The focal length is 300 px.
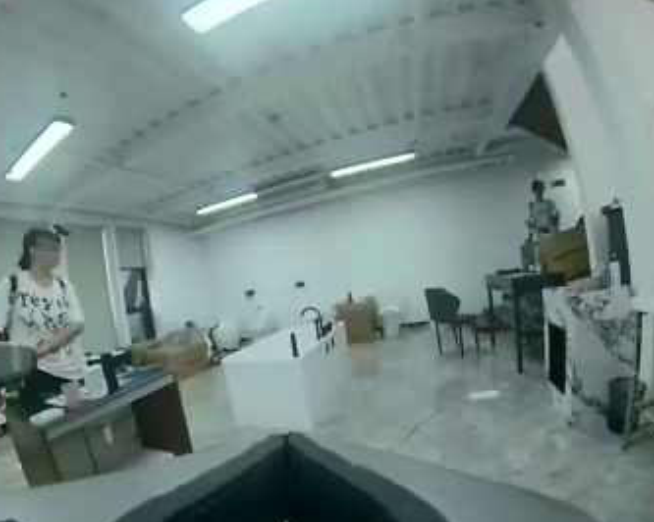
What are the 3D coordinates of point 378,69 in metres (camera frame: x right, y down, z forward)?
(0.478, -1.681, 2.421)

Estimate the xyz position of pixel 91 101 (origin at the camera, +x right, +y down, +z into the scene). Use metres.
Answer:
(-1.810, -1.340, 1.795)

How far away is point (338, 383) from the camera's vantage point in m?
2.562

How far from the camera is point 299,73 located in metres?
2.091

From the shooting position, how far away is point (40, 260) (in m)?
1.060

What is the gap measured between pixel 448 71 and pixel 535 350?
2805mm

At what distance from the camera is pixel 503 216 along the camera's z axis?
4.181m

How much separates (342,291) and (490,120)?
318.1 cm

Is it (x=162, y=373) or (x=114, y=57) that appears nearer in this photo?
(x=162, y=373)

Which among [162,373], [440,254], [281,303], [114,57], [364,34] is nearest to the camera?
[162,373]

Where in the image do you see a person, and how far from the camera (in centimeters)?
(44, 311), 104.6 centimeters

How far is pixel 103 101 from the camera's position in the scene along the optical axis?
1.854 metres

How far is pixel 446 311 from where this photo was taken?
2.969 m

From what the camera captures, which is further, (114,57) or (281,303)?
(281,303)

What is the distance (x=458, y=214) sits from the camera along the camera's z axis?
438.4 centimetres

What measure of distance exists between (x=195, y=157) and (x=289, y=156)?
1204 millimetres

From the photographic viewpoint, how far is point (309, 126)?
323.9 centimetres

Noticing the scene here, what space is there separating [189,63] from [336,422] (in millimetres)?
2840
